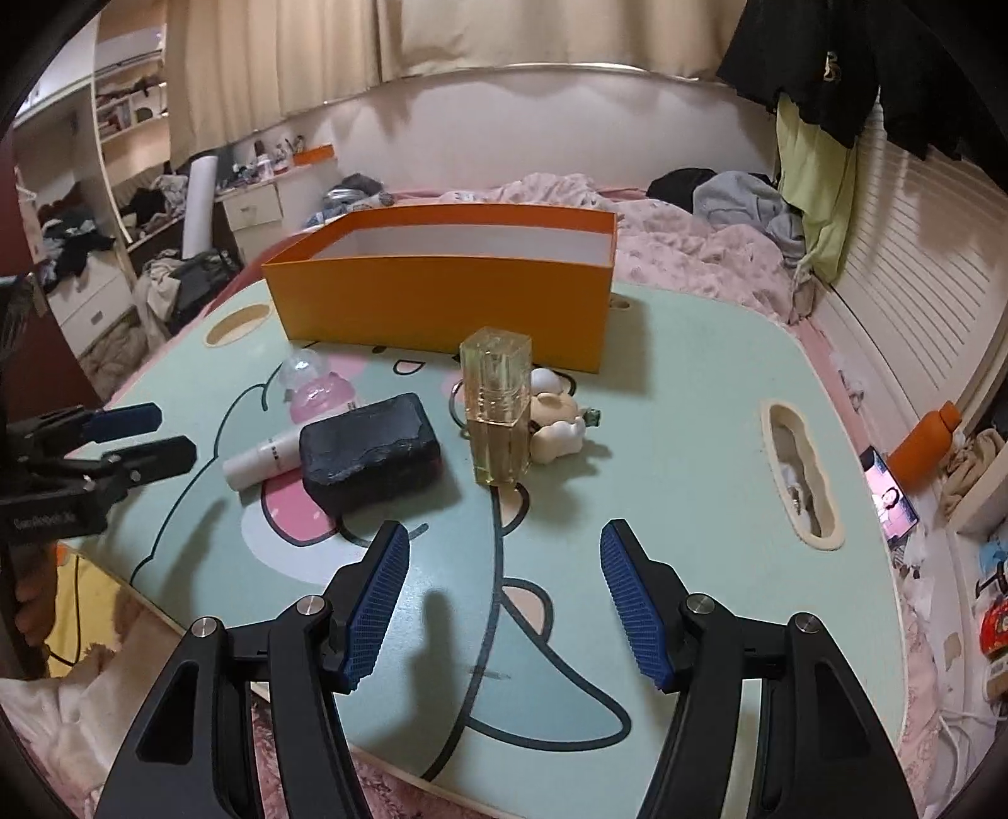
**Ignore everything else; how wide is the amber perfume bottle, in millimeters?**
It measures about 24 millimeters.

**Given the orange box at (414, 277) and the white tube at (278, 453), return the one closer to the camera.**
Should be the white tube.

**Q: distance between the white tube at (278, 453) and the amber perfume bottle at (495, 356), in millimeters?**
Roughly 121 millimeters in a straight line.

